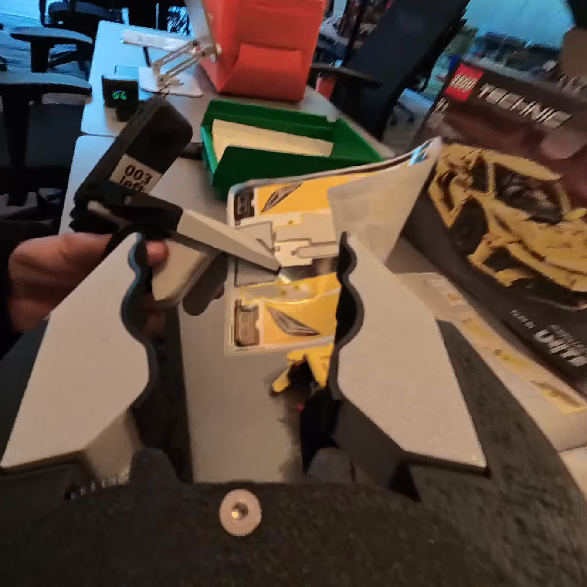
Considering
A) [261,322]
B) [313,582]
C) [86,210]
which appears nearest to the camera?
[313,582]

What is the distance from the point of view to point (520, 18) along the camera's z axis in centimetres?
383.9

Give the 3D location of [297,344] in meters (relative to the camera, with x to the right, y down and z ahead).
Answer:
(0.000, 0.025, 0.185)

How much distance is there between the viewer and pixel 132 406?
6.6cm

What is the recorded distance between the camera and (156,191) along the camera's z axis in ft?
1.781

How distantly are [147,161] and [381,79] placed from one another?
1.271 metres

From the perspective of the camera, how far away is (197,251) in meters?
0.202

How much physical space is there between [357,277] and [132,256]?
0.072 meters

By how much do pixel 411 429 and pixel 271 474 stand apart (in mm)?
263

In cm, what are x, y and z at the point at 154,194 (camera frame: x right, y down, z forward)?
(-22.9, -16.4, 53.6)

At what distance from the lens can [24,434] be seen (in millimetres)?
59

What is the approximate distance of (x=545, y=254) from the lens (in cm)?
48.8

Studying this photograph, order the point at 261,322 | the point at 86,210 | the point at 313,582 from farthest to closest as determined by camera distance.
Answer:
the point at 86,210, the point at 261,322, the point at 313,582

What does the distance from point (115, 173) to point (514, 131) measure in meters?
0.498

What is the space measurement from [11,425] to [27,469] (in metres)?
0.010

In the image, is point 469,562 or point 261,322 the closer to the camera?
point 469,562

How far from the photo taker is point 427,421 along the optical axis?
0.234 feet

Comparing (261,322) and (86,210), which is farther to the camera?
(86,210)

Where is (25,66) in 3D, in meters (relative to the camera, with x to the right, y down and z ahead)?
(-2.238, -1.902, 2.522)

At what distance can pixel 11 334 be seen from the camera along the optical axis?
0.229 m

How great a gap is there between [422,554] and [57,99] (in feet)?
10.026

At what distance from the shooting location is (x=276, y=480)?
297 millimetres
